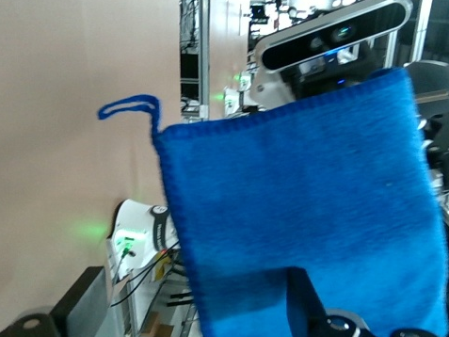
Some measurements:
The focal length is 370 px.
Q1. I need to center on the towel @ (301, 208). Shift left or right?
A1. Right.

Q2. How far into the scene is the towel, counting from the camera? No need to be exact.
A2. ~15 cm.

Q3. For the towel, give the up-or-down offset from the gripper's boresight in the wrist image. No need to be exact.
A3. 4 cm up.

